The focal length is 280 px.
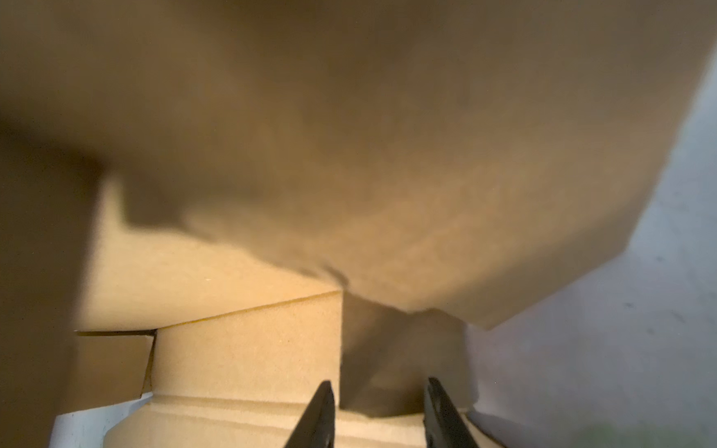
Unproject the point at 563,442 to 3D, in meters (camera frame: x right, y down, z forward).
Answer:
(0.067, 0.067, 0.084)

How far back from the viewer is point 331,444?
0.281 feet

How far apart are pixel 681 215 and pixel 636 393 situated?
0.05m

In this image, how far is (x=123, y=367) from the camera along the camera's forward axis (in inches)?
9.01

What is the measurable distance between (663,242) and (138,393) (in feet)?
1.13

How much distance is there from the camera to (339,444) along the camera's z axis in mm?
117

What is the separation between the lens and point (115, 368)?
0.23m

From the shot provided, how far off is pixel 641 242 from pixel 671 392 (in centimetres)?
4.1

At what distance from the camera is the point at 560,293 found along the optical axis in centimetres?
9.1

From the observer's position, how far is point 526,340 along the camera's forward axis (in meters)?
0.09

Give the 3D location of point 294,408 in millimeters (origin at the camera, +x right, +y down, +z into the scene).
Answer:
(-32, 87, 138)

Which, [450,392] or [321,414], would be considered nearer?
[321,414]

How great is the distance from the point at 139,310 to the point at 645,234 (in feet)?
0.74

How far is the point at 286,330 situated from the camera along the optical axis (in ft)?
0.49

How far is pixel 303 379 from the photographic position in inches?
5.42

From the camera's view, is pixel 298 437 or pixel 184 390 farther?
pixel 184 390

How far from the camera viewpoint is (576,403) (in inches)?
3.29

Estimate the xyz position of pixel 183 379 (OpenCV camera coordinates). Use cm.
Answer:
(-13.2, 11.0, 21.4)

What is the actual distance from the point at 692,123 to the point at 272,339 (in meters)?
0.19

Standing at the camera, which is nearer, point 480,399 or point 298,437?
point 298,437

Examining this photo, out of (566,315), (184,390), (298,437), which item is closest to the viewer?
(298,437)

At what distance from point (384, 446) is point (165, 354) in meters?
0.21

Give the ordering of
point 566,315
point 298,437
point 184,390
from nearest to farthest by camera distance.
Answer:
point 298,437 < point 566,315 < point 184,390
